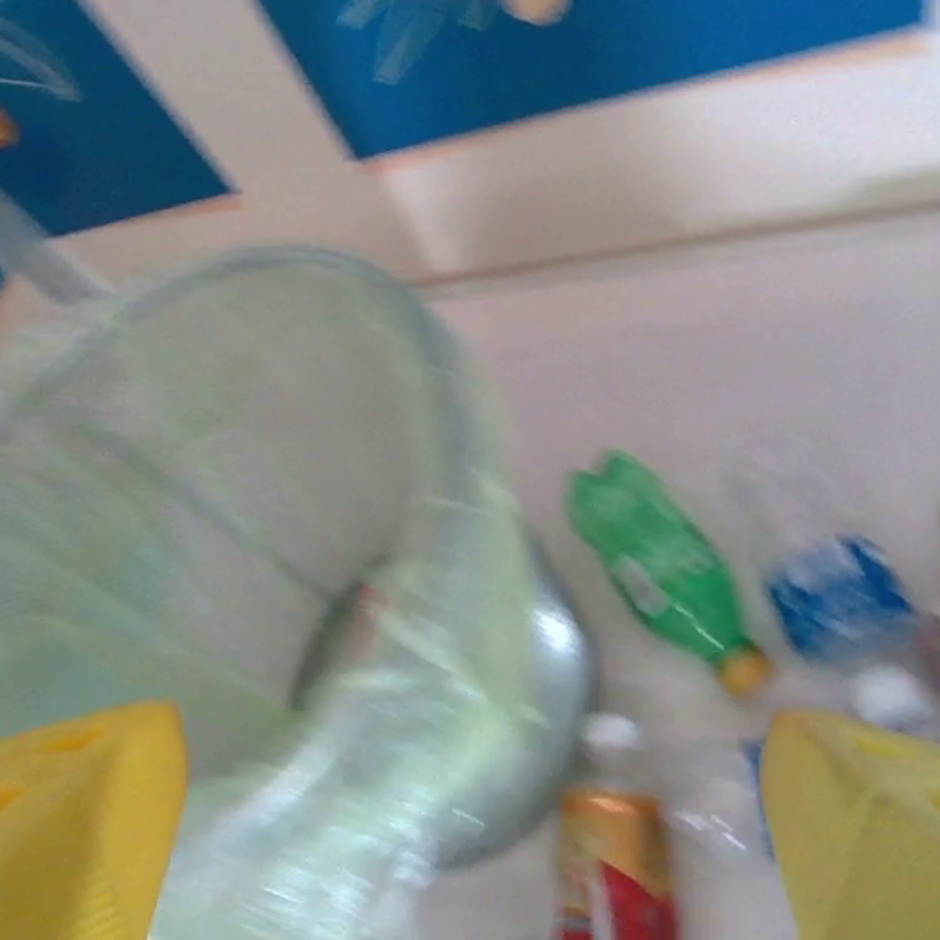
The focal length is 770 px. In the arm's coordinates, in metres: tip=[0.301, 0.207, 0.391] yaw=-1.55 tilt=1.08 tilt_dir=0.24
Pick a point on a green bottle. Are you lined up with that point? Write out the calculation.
Green bottle: at (666, 568)
Spot straight below the gripper: (750, 912)
Gap right in the picture ≈ -0.011 m
Gap up in the picture ≈ 0.167 m
Picture right, in the arm's axes = (cos(yaw), sin(yaw)) = (cos(-1.55), sin(-1.55)) = (0.021, -1.000)
Picture up, in the arm's axes = (-sin(yaw), cos(yaw)) = (1.000, 0.021)
Move = gap right * picture right + gap up * picture up = -0.011 * (0.021, -1.000) + 0.167 * (1.000, 0.021) = (0.167, 0.015) m
Goal = tip + move = (0.301, 0.207) + (0.167, 0.015) = (0.468, 0.222) m
Distance to move = sqrt(0.167^2 + 0.015^2) = 0.168 m
Lined up (within 0.02 m)? 0.168 >= 0.02, so no
